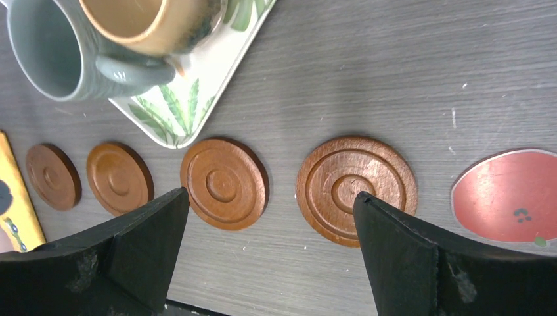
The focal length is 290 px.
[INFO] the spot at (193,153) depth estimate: 32 centimetres
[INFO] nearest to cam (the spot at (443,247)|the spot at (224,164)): The spot at (443,247)
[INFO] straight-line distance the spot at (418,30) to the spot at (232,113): 18 centimetres
